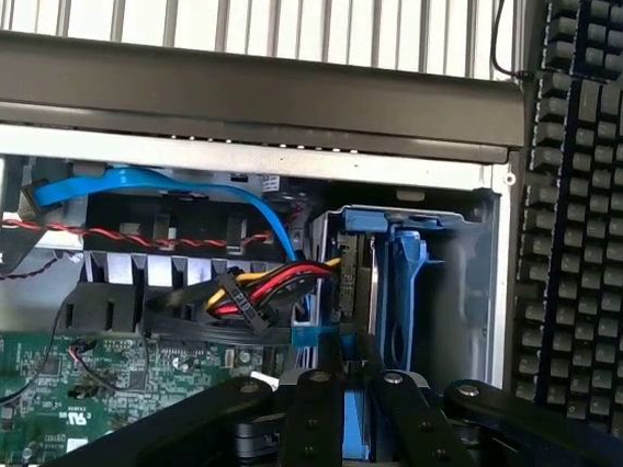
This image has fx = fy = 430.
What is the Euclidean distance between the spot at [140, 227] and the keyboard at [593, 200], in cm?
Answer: approx 31.5cm
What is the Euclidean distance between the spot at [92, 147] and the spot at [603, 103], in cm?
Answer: approx 35.1cm
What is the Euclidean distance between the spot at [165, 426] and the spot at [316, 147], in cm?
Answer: approx 11.1cm
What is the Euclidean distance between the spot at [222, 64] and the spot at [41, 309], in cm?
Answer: approx 24.5cm
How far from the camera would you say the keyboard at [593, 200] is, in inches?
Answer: 12.5in.
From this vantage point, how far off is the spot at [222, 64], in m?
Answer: Around 0.161m.
